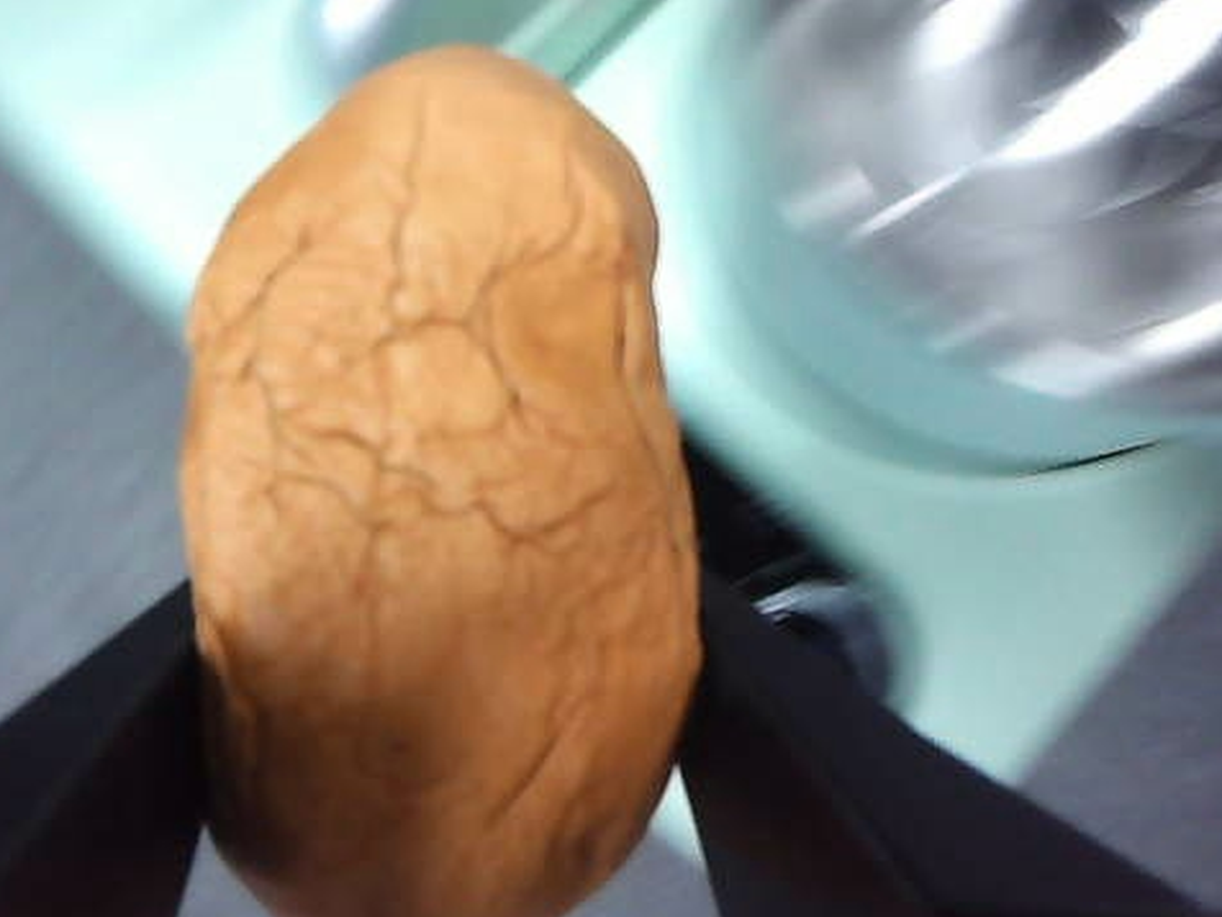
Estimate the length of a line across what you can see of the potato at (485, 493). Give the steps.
Actual size ≈ 4.6 cm
Endpoints: (183, 522), (686, 475)
Size in the image = sqrt((686 - 183)^2 + (522 - 475)^2) = 505 px
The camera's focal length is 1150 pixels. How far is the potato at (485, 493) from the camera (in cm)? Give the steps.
Depth = focal length * actual size / size in the image = 1150 * 4.6 / 505 = 10.5 cm
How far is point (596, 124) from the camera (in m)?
0.117
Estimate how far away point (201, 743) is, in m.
0.105
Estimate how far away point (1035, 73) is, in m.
0.205
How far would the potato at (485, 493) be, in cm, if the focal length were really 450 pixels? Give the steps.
Depth = focal length * actual size / size in the image = 450 * 4.6 / 505 = 4.1 cm
